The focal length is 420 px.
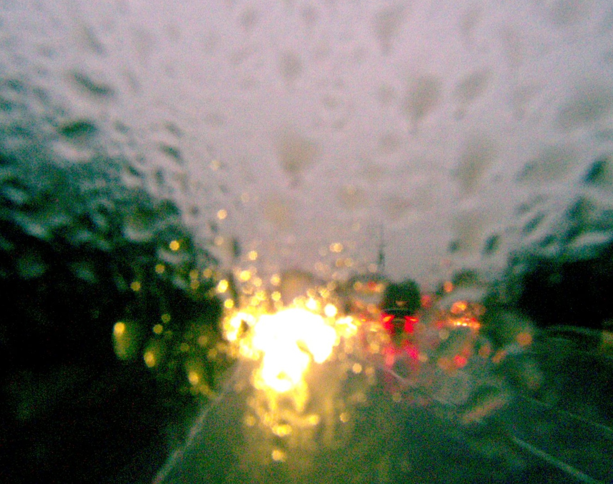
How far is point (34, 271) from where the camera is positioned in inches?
440

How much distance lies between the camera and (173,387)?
9265 millimetres

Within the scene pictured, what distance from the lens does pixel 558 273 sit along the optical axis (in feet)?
91.7

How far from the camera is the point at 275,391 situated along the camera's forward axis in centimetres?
840

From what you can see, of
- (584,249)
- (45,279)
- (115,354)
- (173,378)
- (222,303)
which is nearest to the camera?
(173,378)

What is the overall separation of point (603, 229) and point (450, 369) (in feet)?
66.4

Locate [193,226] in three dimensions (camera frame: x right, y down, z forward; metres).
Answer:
(-19.68, -2.40, 71.47)

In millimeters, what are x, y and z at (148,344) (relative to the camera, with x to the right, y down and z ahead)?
(-8263, 5258, 20560)

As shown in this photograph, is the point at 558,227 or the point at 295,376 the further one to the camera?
the point at 558,227

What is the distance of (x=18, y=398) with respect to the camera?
8984 millimetres

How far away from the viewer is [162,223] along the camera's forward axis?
48604 millimetres

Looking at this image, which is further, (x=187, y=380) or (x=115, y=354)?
(x=115, y=354)

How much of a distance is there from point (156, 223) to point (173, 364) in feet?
113

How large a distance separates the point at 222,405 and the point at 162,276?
3098 centimetres

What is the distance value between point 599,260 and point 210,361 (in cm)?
2361

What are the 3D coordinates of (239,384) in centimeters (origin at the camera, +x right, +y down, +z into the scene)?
(-168, 343, 956)

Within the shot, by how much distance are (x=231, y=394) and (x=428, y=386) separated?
13.8 feet

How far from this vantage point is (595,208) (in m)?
26.4

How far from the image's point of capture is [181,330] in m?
27.0

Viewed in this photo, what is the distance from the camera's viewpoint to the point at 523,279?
3597cm

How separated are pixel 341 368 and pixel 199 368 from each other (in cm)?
453

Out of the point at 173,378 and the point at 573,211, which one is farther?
the point at 573,211

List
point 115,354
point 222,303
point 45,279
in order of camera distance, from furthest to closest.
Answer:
point 222,303
point 115,354
point 45,279
